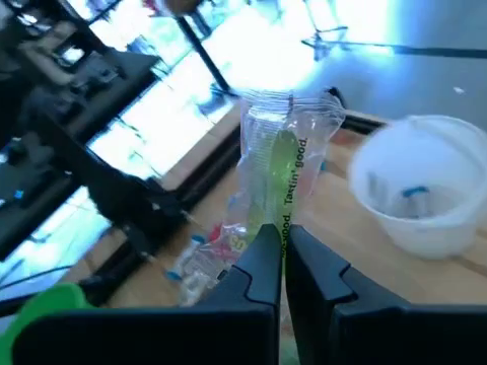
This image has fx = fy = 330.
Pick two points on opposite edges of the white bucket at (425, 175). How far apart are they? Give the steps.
Actual size ≈ 15.2 cm
Edges: (381, 128), (477, 225)
Size in pixels = √((477 - 381)² + (225 - 128)²) = 136 px
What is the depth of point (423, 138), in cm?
40.7
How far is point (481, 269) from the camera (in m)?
0.370
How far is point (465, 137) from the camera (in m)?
0.368
